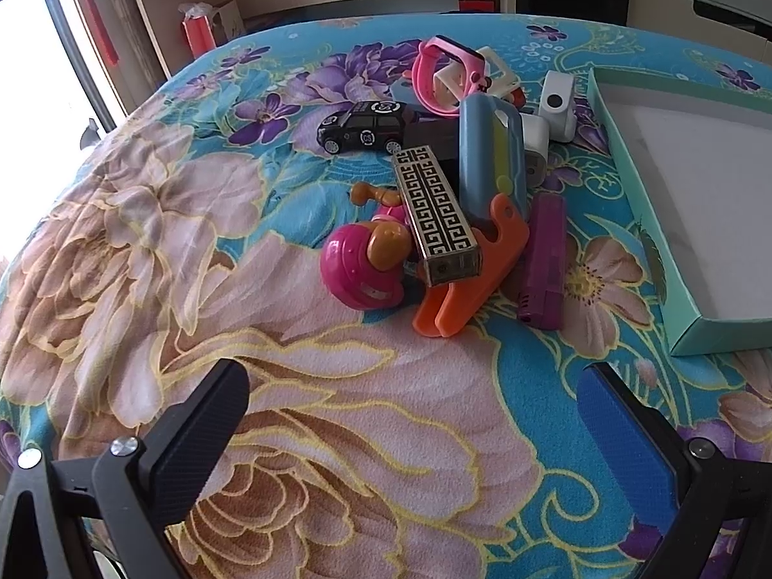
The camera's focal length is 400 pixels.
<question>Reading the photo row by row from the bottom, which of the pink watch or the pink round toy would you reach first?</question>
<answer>The pink round toy</answer>
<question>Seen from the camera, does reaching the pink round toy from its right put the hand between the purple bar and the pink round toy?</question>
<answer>Yes</answer>
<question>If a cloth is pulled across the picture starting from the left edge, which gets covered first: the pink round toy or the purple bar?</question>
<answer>The pink round toy</answer>
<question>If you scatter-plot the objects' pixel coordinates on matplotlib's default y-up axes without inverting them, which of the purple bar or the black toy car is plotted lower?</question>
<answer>The black toy car</answer>
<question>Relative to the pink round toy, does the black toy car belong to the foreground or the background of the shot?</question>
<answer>The background</answer>
